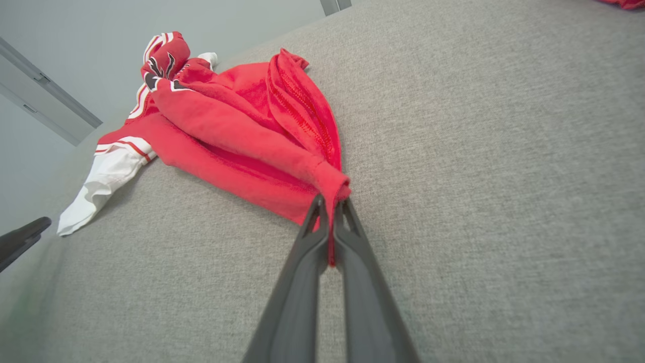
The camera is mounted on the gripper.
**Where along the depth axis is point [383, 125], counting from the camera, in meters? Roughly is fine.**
0.16 m.

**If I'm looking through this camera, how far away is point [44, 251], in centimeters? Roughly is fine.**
26 cm.

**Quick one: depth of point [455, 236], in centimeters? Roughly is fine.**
11 cm.

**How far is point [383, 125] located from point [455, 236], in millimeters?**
82 mm.

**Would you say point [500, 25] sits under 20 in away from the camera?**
Yes.

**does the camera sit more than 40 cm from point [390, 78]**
No.

